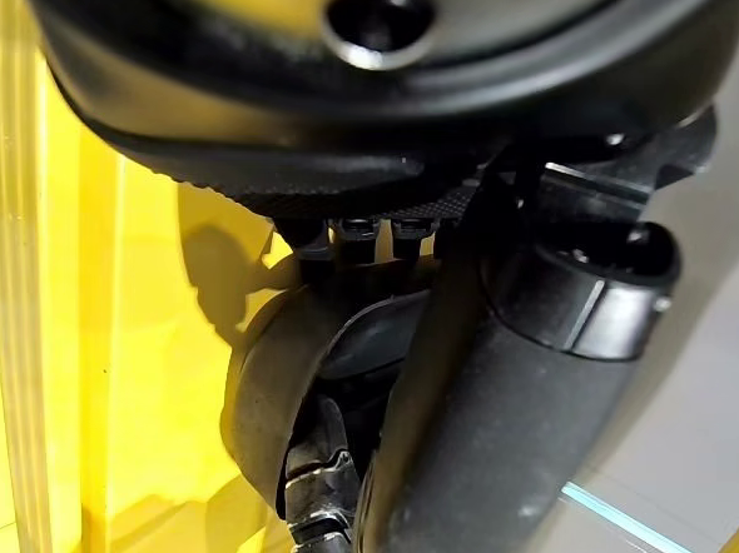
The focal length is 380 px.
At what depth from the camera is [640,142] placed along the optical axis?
0.05 meters

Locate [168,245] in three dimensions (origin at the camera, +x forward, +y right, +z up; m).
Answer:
(0.117, -0.059, 0.009)

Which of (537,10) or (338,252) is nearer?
(537,10)

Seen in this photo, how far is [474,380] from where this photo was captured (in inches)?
2.17

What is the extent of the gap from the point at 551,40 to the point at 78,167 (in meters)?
0.10

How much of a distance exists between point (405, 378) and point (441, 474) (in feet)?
0.06

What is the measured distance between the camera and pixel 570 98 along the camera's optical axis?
43 mm

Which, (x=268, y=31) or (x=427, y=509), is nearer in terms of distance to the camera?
(x=268, y=31)

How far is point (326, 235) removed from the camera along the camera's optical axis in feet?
0.48

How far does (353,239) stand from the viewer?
0.493ft

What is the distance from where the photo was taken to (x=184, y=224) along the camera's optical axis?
11.8cm

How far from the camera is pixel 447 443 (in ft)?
0.20

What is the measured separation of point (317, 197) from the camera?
2.74 inches

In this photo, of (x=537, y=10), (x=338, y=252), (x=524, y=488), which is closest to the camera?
(x=537, y=10)

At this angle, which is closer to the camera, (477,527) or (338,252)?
(477,527)

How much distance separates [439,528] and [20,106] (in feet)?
0.40

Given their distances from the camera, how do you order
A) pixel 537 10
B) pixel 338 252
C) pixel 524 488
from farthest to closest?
pixel 338 252 > pixel 524 488 > pixel 537 10

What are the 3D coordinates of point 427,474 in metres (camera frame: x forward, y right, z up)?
(0.063, 0.010, -0.034)

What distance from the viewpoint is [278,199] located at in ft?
0.25

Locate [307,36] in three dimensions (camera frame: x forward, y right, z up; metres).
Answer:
(0.041, -0.006, 0.025)

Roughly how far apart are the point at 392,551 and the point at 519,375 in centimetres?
4.7

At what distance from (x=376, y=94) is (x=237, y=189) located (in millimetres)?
30

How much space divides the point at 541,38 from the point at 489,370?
4.1cm
